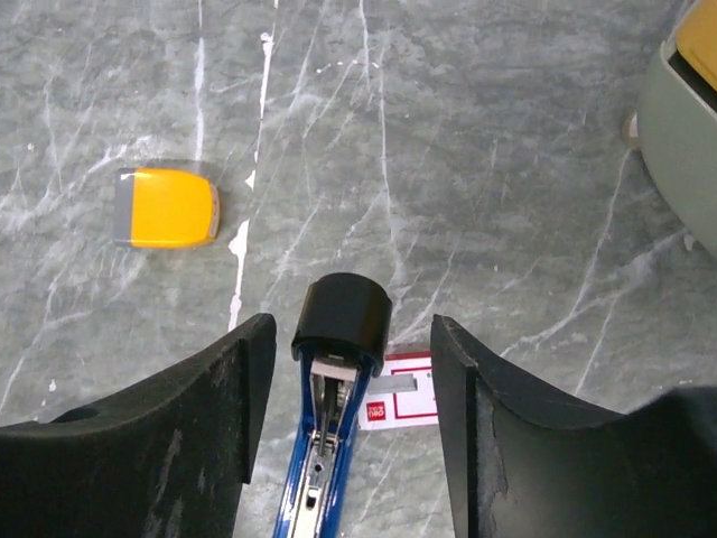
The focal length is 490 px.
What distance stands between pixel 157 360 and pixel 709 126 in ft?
0.969

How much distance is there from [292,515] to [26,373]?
0.175m

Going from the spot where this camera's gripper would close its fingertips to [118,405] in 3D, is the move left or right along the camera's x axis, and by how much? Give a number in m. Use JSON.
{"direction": "left", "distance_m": 0.039}

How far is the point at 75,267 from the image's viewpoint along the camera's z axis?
0.938 ft

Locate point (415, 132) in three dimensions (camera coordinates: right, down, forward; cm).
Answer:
(3.3, -8.0, 28.4)

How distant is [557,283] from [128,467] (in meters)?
0.261

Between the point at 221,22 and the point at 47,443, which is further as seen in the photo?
the point at 221,22

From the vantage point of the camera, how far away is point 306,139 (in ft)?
0.938

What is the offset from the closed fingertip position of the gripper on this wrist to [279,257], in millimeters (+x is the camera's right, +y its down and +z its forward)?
(-44, -25, 134)

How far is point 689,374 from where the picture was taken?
0.275 m

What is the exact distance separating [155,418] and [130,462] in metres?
0.011

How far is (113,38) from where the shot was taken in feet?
0.954

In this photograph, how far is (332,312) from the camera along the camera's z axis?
13.7 centimetres

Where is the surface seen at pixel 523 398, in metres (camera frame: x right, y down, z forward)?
(0.027, 0.021, 0.080)

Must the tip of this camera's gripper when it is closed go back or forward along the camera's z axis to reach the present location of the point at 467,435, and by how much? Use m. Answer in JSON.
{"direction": "back", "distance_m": 0.053}

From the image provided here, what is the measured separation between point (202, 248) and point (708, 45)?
0.843ft

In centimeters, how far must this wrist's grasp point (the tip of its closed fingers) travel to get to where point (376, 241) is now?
13.8

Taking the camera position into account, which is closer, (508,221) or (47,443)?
(47,443)

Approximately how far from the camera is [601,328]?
27.8 centimetres

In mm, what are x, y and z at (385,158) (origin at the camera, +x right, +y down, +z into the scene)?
(16, -65, 284)

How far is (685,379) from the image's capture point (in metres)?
0.275

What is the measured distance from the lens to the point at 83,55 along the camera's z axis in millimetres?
291

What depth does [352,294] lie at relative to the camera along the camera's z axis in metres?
0.141

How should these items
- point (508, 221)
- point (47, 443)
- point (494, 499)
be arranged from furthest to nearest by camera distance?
point (508, 221) → point (494, 499) → point (47, 443)

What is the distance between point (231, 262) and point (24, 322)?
0.413ft

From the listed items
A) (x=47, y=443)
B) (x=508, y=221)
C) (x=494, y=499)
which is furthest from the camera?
(x=508, y=221)

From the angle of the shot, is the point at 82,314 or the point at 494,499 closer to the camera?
the point at 494,499
